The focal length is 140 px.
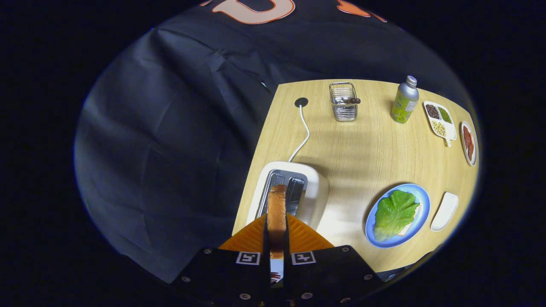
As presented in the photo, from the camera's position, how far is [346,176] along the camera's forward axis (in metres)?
0.35

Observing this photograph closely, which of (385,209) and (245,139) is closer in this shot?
(385,209)

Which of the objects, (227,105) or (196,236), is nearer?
(196,236)

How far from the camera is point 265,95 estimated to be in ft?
2.83

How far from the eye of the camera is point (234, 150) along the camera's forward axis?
0.82 m

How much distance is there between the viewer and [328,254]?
0.06 meters

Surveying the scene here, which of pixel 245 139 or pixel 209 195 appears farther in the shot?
pixel 245 139

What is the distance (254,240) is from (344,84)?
47.2cm

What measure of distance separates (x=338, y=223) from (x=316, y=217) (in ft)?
0.39

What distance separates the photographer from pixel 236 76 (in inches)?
25.76

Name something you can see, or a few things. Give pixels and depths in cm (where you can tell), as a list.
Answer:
- wire basket (343, 101)
- light wooden table (362, 149): 35.0 cm
- blue plate (422, 200)
- metal bottle (404, 100)
- white toaster (313, 188): 22.3 cm
- small white tray (444, 210)

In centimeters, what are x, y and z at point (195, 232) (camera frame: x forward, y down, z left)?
(51.7, 41.8, 40.8)

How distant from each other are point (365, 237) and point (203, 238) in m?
0.72

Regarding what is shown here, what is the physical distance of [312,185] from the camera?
0.742ft

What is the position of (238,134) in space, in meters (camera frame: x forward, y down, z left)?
(0.889, -0.183, 0.257)

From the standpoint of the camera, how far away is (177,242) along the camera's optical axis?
41.2 cm

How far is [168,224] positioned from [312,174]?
64.9 cm

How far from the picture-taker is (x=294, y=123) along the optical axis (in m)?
0.50
